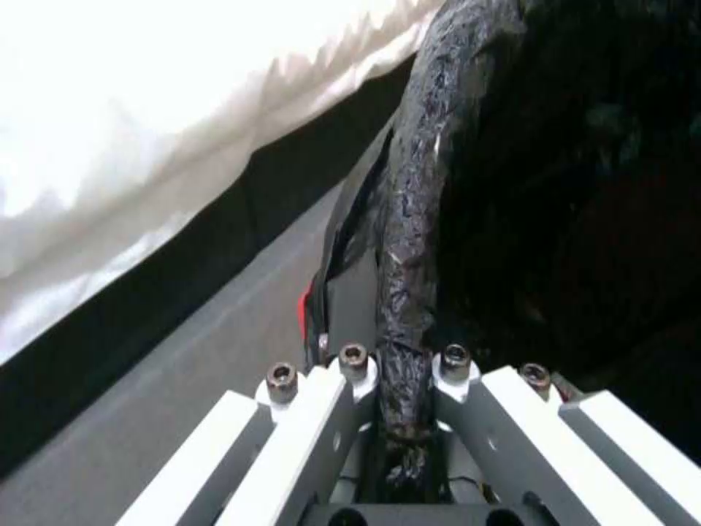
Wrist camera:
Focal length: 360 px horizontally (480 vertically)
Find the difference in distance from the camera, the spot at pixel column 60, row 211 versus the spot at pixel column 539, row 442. 15.7 centimeters
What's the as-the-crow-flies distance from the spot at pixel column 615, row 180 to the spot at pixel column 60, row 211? 32.5 centimeters
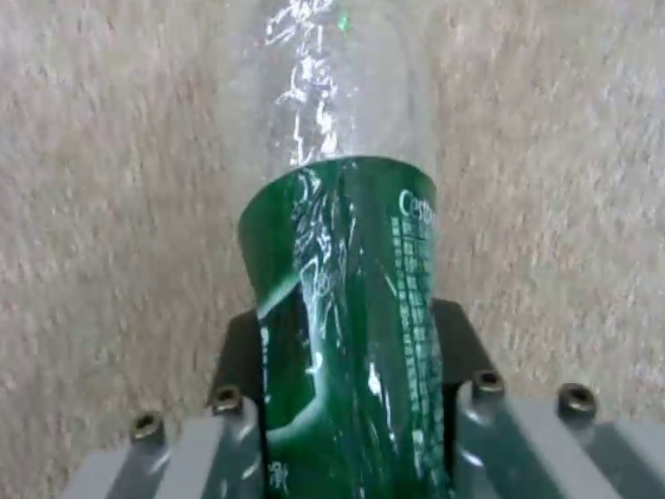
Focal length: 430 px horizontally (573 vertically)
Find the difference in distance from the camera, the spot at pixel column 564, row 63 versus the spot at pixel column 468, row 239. 2.3 centimeters
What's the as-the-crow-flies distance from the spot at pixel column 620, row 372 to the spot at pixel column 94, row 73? 19.4 centimeters
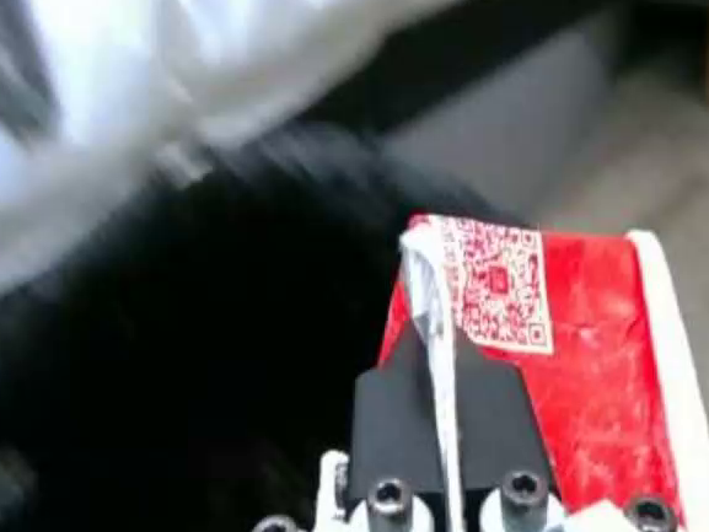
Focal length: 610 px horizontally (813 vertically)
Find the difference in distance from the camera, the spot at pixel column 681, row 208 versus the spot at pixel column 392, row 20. 18.8 centimeters
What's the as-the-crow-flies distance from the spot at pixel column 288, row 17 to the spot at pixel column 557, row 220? 51.8 centimeters
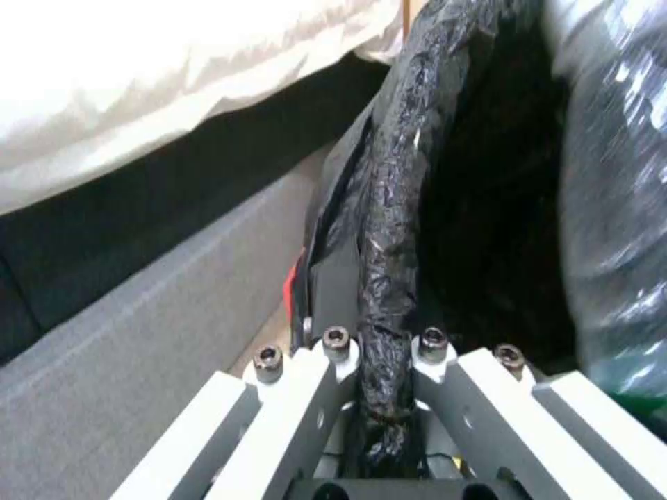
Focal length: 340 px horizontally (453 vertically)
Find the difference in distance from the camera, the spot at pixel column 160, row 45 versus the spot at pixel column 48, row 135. 5.5 centimeters
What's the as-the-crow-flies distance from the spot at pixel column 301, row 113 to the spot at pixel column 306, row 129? 3.2 centimeters
